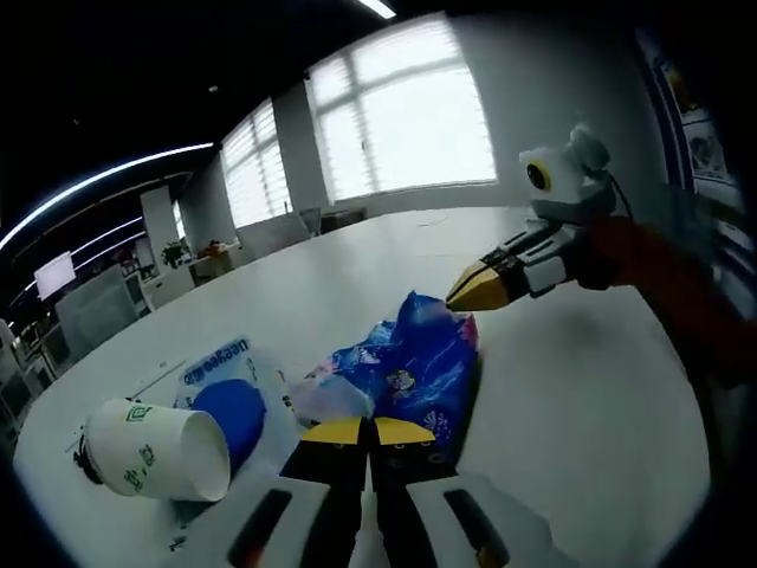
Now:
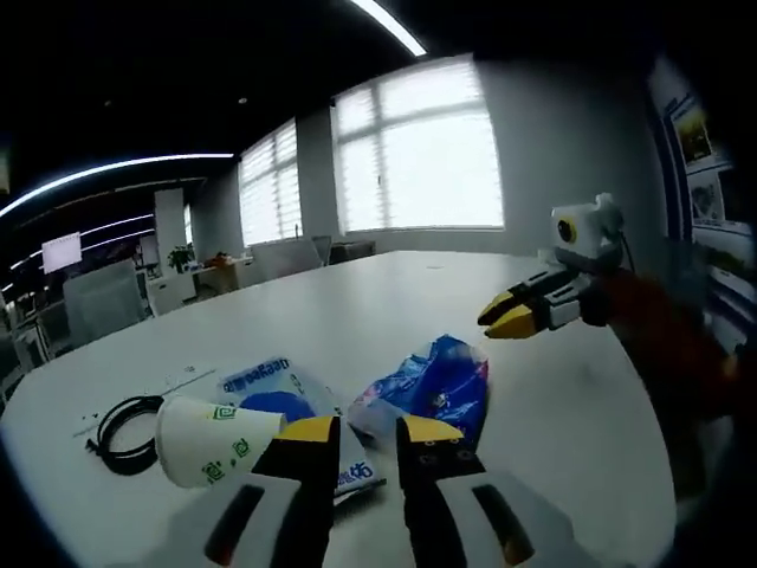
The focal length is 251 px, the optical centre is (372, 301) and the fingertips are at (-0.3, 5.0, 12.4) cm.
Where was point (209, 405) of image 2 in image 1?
[130, 405]
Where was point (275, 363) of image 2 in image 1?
[232, 347]
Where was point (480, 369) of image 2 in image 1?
[464, 328]
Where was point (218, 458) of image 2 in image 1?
[133, 465]
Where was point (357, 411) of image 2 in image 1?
[308, 390]
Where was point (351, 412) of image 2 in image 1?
[300, 392]
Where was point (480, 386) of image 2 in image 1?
[466, 350]
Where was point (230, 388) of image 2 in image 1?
[190, 380]
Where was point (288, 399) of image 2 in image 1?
[240, 388]
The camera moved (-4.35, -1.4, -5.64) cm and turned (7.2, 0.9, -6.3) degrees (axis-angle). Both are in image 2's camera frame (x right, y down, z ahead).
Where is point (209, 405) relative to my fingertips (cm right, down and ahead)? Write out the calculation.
In image 1: (130, 405)
Lens distortion: too large to triangulate
Estimated depth ≈ 13.0 cm
Right of the camera ≈ -10.8 cm
Down from the camera ≈ 6.9 cm
Offset = (right, down, depth) − fingertips = (-10.8, 6.9, 13.0) − (-0.3, 5.0, 12.4) = (-10.5, 1.9, 0.6) cm
Is that point where the fingertips would close? no
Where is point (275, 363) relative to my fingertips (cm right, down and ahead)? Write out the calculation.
In image 1: (232, 347)
Lens distortion: too large to triangulate
Estimated depth ≈ 28.9 cm
Right of the camera ≈ -12.2 cm
Down from the camera ≈ 7.8 cm
Offset = (right, down, depth) − fingertips = (-12.2, 7.8, 28.9) − (-0.3, 5.0, 12.4) = (-11.9, 2.8, 16.5) cm
Is that point where the fingertips would close? no
